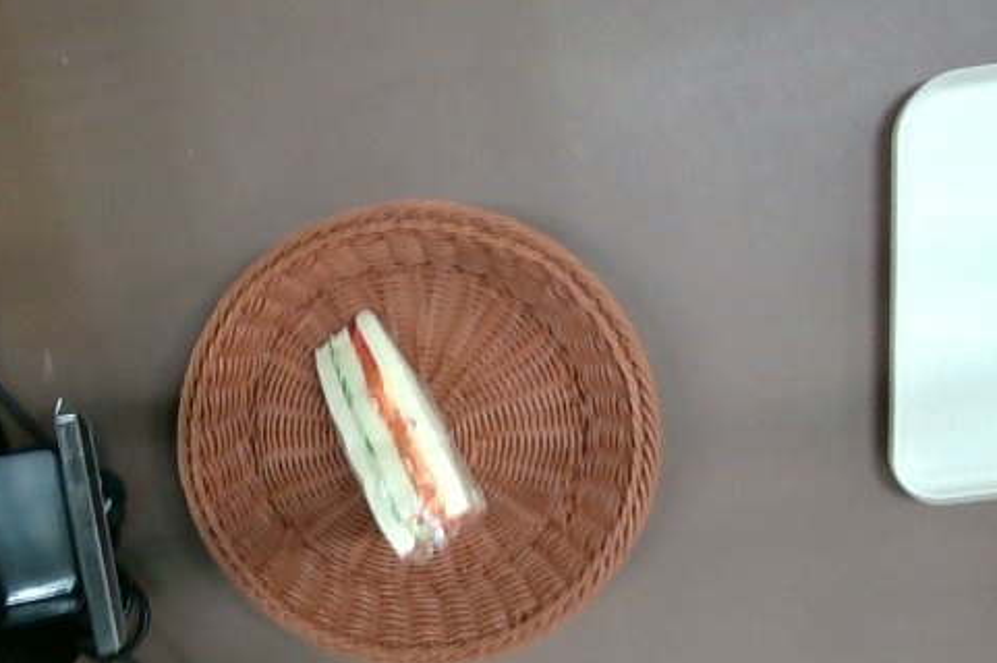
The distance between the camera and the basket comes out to 52 cm.
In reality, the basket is 29 cm wide.
